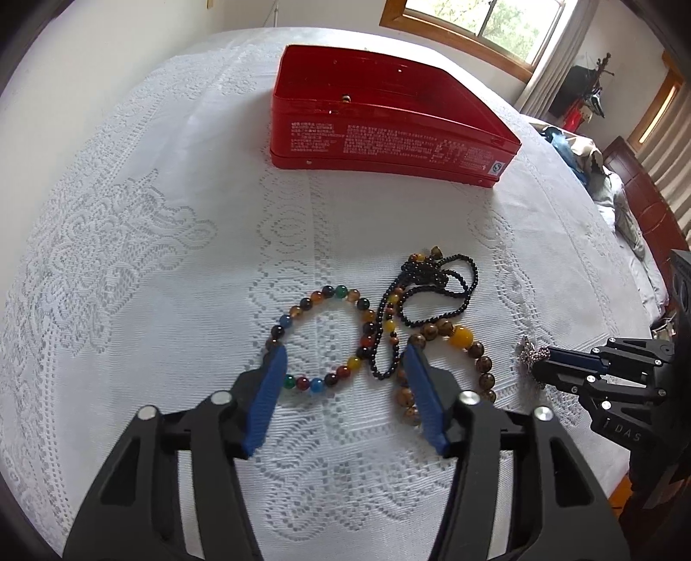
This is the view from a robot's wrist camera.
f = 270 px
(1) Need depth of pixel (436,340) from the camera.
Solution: 16.1 cm
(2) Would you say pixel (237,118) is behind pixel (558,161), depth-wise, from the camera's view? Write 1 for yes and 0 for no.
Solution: 0
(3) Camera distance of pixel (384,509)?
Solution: 10.7 cm
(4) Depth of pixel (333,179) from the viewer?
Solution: 21.4 cm
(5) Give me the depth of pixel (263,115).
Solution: 25.2 cm
